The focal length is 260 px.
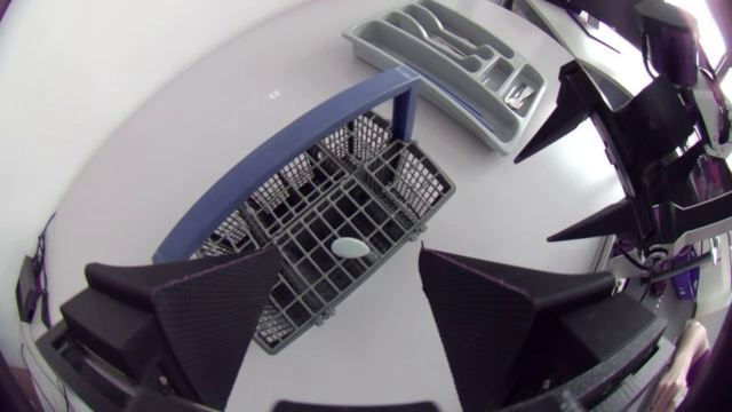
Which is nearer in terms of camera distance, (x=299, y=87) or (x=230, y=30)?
(x=299, y=87)

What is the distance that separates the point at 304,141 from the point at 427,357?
0.957 ft

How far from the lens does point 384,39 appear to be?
0.454m

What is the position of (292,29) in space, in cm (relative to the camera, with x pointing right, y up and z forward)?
(-14.9, 37.1, 51.8)

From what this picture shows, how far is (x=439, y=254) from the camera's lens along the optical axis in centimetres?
8.7

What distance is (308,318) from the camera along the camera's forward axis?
0.593 ft

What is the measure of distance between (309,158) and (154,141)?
395 mm

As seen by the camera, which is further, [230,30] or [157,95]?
[230,30]

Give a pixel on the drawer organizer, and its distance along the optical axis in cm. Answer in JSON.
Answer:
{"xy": [403, 70], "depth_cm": 16.2}

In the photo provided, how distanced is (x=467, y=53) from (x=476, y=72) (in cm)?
12.0

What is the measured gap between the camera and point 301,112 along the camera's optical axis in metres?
0.406

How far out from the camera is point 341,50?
1.558 feet

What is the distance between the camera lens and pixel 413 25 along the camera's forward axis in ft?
1.483

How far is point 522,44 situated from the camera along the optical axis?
52.0 centimetres

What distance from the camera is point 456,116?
37.6 cm

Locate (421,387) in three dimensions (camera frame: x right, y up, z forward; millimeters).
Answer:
(82, -249, 244)

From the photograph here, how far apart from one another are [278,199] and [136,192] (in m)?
0.358

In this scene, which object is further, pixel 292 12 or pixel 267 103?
pixel 292 12
